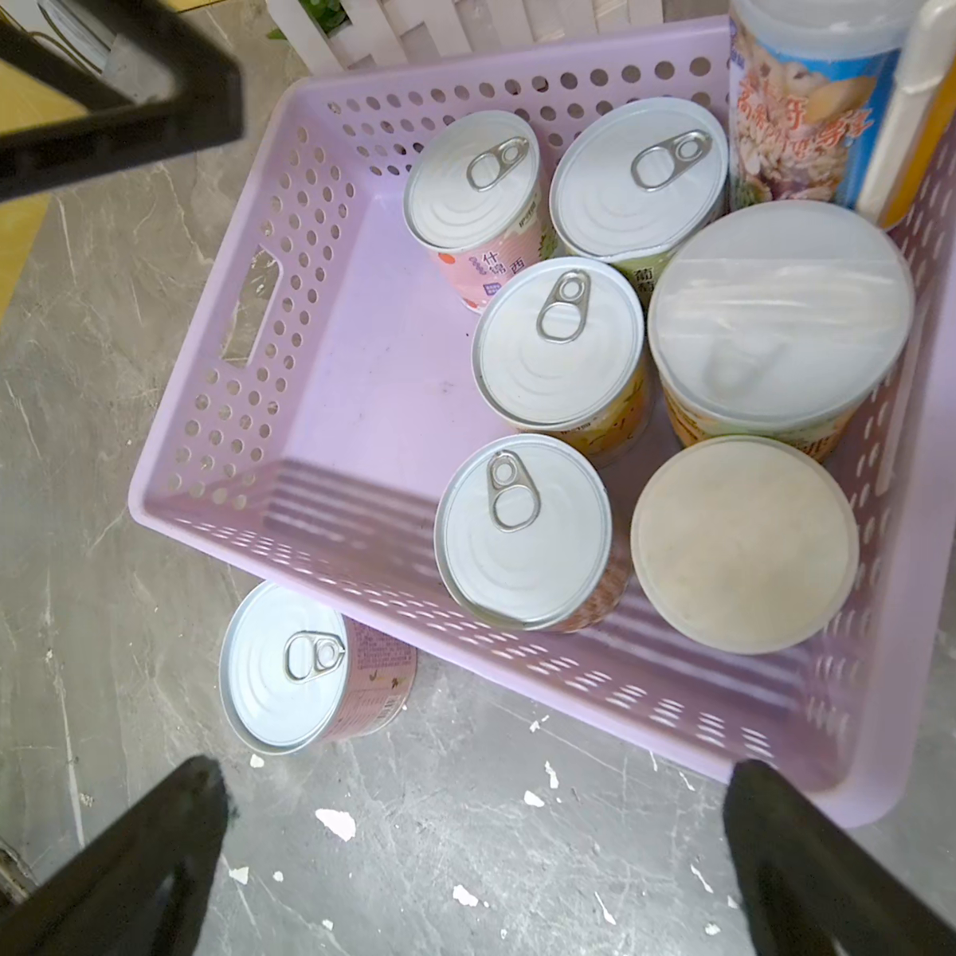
- how far is the pink can at [477, 213] away from the gripper tips
- 249 millimetres
- fingertips to the basket at [323, 416] under 160 millimetres?
- no
